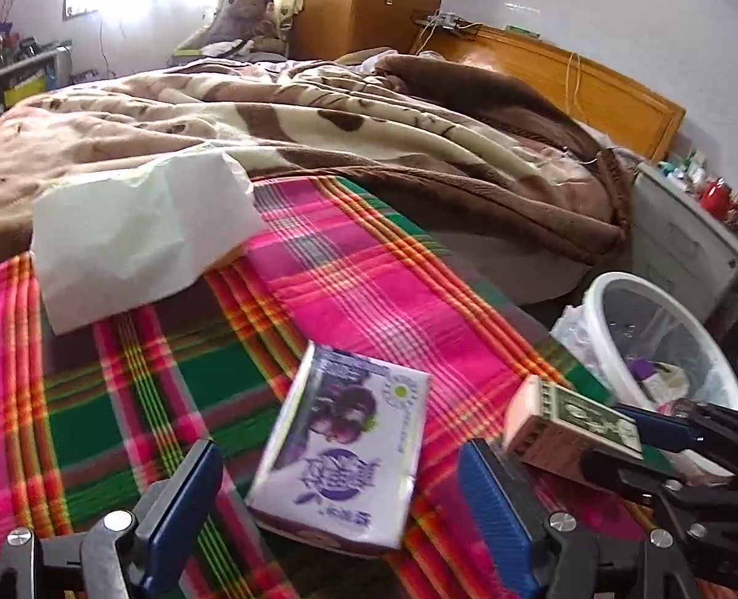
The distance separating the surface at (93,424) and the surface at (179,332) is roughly 6.8 cm.
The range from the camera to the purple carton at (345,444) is 12.0 cm.
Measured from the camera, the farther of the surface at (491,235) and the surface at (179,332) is the surface at (491,235).
